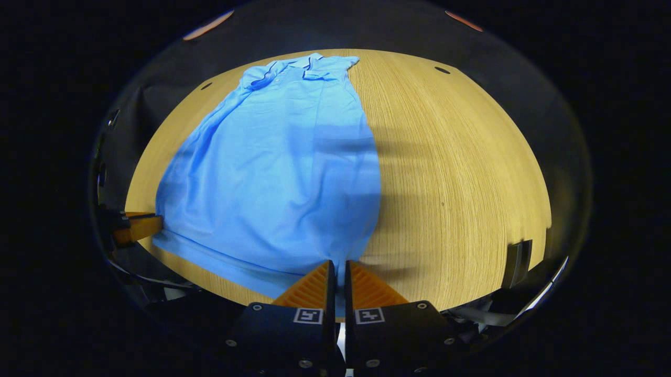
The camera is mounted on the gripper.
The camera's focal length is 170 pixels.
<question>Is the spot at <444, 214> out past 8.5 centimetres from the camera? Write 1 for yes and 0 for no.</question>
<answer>1</answer>
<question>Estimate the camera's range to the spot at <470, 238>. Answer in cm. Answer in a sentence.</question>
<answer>The distance between the lens and the spot at <470, 238> is 12.1 centimetres.</answer>
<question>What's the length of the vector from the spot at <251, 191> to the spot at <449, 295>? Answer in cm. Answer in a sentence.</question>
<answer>The Euclidean distance from the spot at <251, 191> to the spot at <449, 295> measures 22.5 centimetres.</answer>
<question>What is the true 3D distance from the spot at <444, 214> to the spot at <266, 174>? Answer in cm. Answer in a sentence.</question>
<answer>Going straight from the spot at <444, 214> to the spot at <266, 174> covers 17.8 centimetres.</answer>
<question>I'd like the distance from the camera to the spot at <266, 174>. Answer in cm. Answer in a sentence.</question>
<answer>Relative to the camera, the spot at <266, 174> sits at a depth of 15.7 centimetres.</answer>
